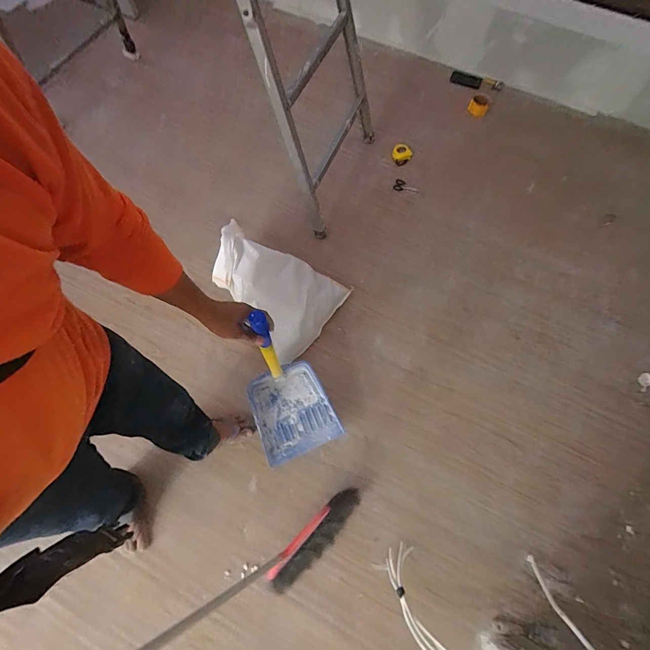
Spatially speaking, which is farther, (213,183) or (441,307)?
(213,183)

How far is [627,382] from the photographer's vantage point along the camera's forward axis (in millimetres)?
1226

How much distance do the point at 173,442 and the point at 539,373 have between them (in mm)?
1258

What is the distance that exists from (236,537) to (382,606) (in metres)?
0.481

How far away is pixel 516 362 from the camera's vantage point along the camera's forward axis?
1.249m

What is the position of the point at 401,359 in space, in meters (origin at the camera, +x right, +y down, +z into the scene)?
(0.286, 0.129, 1.263)

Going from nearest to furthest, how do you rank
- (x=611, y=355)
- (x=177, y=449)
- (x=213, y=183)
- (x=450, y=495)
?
(x=177, y=449) → (x=450, y=495) → (x=611, y=355) → (x=213, y=183)

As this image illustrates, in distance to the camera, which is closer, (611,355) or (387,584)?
(387,584)

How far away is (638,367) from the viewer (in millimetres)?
1248

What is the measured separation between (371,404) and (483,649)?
750mm

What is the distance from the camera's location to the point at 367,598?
1014 mm

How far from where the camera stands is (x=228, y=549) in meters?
1.046

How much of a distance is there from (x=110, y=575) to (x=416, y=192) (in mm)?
1776

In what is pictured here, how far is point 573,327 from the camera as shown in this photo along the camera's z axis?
1.294 metres

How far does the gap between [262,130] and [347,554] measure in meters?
1.640

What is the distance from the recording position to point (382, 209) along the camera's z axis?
57.96 inches

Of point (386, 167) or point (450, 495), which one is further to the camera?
point (386, 167)

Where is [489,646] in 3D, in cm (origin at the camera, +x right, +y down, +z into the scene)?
(47.2, 92.2, 97.1)

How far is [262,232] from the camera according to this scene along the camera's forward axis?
145.4 centimetres

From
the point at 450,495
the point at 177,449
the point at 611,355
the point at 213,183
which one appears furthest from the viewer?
the point at 213,183

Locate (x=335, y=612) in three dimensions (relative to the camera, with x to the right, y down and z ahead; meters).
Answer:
(0.031, 0.854, 1.004)

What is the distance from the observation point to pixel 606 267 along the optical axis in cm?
137.0

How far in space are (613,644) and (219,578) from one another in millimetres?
1154
